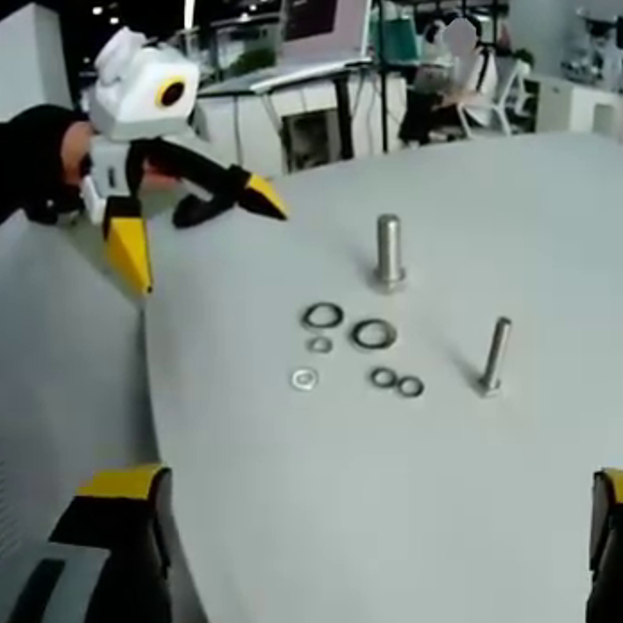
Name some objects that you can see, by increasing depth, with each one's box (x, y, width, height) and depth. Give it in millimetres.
silver metal bolt: [478, 317, 34, 79], 238 mm
metal washer: [396, 376, 30, 23], 252 mm
metal washer: [369, 367, 30, 23], 259 mm
metal washer: [290, 367, 29, 25], 263 mm
silver metal bolt: [376, 215, 30, 77], 329 mm
white office chair: [457, 59, 71, 79], 2267 mm

